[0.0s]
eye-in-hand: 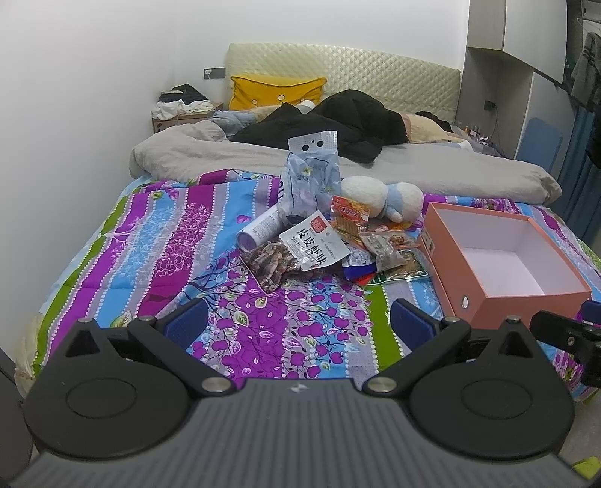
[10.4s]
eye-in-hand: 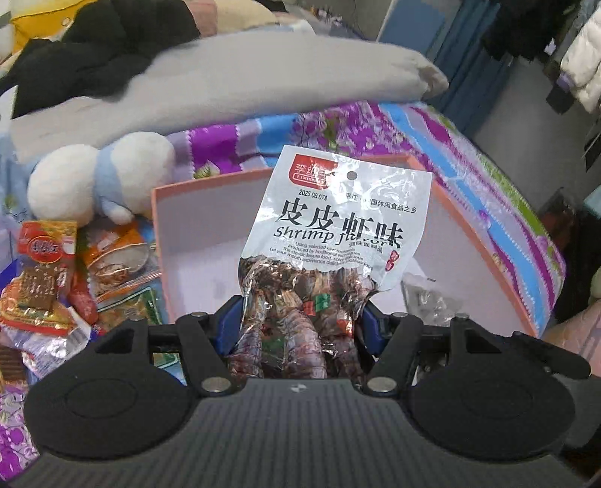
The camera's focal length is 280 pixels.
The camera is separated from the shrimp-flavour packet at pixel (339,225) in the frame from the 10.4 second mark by 16.4 cm.
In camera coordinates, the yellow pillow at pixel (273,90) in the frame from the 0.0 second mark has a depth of 169.0 cm.
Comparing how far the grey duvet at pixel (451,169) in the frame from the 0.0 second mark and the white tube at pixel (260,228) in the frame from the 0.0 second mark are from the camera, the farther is the grey duvet.
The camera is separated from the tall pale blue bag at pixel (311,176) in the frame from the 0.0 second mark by 69.4 cm.
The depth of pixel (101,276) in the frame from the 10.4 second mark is 24.5 cm.
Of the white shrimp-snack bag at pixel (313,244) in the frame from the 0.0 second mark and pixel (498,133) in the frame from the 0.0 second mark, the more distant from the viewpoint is pixel (498,133) in the frame from the 0.0 second mark.
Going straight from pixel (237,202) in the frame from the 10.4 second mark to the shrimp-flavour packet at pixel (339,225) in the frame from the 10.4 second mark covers 16.0 cm.
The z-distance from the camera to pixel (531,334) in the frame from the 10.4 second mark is 22.0 cm.
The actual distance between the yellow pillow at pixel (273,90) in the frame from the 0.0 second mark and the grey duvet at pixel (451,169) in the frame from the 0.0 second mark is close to 129.2 cm.
